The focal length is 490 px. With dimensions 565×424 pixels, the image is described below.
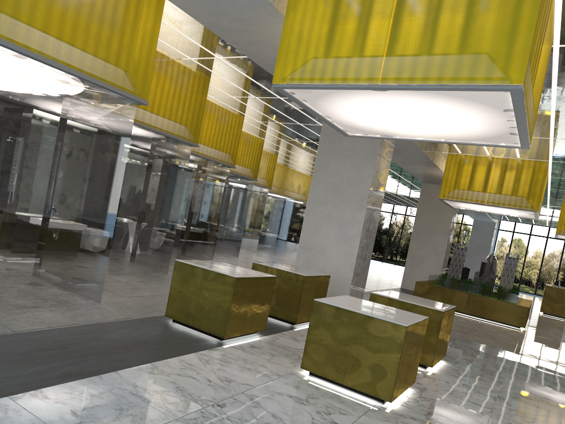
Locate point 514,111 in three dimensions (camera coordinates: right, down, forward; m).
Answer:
(2.87, -1.28, 7.17)

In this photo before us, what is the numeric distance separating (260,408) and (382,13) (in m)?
5.23

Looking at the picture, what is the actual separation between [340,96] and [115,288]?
6.30 m

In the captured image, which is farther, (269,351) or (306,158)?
(306,158)

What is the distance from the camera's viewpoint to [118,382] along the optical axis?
5367mm

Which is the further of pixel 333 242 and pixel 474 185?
pixel 474 185

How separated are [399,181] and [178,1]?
26.4 metres

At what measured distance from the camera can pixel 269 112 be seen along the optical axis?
1796 cm

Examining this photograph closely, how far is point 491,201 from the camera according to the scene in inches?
787

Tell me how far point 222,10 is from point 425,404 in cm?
670

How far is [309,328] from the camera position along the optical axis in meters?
7.52

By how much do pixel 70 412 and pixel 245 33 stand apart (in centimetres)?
695

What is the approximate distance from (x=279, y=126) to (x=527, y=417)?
45.9ft

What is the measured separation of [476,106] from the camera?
7.20 metres

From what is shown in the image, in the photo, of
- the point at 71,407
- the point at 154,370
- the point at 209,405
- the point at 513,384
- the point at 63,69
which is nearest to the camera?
the point at 71,407

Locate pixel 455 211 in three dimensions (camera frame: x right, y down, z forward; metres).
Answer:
(8.07, -0.03, 26.39)

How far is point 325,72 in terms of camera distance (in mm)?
7164

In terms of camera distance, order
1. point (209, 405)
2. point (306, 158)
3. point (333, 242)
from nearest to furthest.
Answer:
point (209, 405), point (333, 242), point (306, 158)

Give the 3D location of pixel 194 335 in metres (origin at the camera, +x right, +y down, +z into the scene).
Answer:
(-1.47, 2.11, 8.20)

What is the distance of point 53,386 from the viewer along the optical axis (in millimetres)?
4793

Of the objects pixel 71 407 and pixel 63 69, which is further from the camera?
pixel 63 69

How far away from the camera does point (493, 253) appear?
79.1 ft

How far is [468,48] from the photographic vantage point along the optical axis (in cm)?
647
